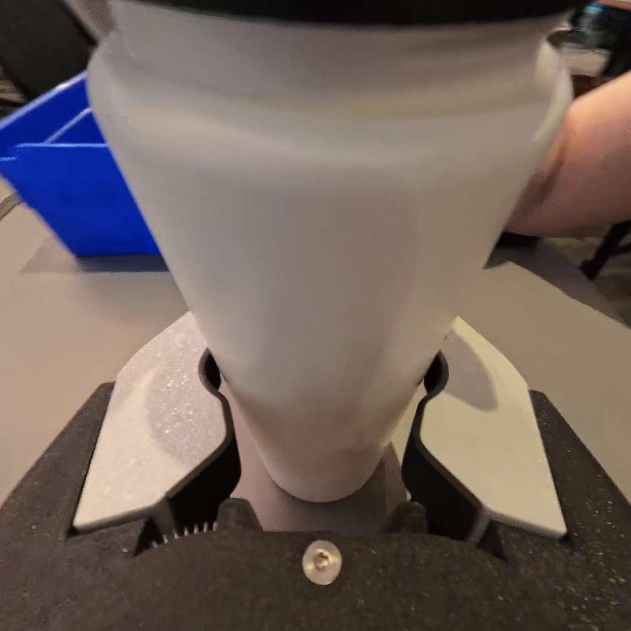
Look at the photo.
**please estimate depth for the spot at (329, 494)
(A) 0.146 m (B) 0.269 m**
(A)

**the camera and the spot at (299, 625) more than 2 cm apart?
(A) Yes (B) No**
(A)

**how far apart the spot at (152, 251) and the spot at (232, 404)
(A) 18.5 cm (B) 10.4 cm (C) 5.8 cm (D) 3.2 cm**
(A)

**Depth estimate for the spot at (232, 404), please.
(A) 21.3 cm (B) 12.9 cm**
(A)

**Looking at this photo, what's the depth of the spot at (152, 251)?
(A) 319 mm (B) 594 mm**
(A)

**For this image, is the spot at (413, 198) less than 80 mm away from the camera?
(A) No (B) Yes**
(B)

